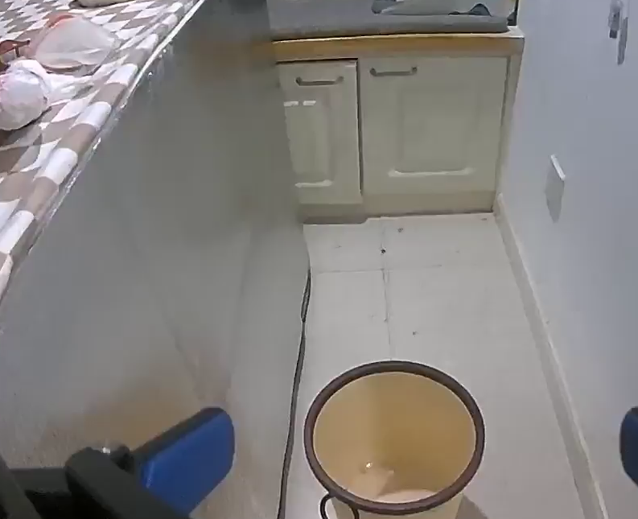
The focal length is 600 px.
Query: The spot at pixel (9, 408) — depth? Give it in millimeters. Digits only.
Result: 305
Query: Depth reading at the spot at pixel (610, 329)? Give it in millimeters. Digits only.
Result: 840
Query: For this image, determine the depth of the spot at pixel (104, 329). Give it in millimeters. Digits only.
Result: 451
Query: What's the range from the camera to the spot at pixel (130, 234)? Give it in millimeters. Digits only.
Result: 514
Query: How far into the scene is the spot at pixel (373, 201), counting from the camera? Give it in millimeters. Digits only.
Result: 1578
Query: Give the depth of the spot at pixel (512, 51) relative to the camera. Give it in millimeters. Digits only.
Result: 1269
